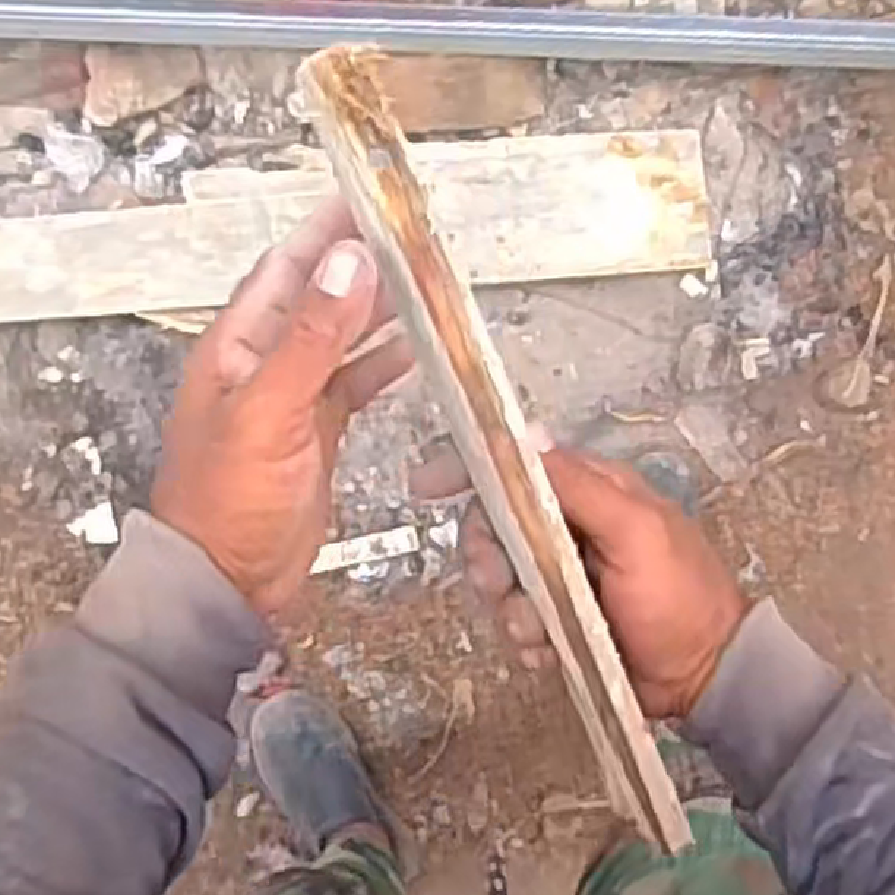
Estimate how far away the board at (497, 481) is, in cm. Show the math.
Opposite edges: (330, 45), (665, 852)
Real size ≈ 32.3 cm
Size in pixels = √((665 - 330)² + (852 - 45)²) = 874 px
Focal length ≈ 1140 px
Distance from the camera = focal length × real size / size in pixels = 1140 × 32.3 / 874 = 42.1 cm
